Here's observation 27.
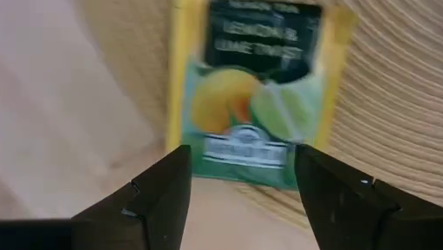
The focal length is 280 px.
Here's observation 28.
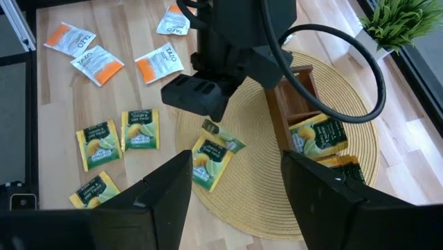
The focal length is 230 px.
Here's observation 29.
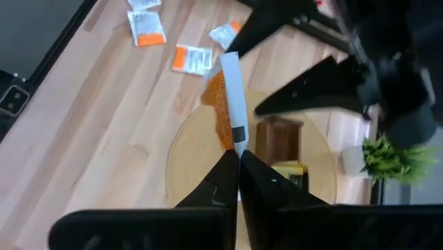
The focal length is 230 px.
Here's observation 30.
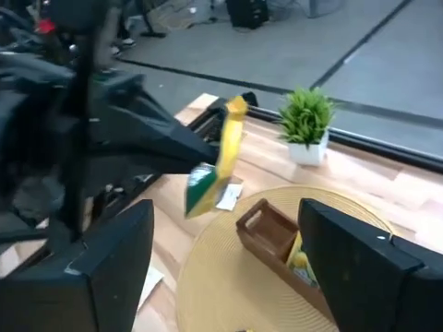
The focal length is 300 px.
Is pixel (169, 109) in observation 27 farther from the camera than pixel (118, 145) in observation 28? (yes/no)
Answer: No
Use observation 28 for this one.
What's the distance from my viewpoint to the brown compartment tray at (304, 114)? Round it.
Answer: 37 centimetres
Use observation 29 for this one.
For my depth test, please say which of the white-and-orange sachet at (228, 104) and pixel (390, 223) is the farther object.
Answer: The white-and-orange sachet at (228, 104)
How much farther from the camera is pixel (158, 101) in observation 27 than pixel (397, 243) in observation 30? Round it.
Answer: 5 centimetres
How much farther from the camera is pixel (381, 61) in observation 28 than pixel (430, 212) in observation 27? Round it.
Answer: 42 centimetres
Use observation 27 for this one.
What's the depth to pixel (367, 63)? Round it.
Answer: 11 centimetres
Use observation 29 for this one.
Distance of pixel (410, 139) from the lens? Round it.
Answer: 15 centimetres
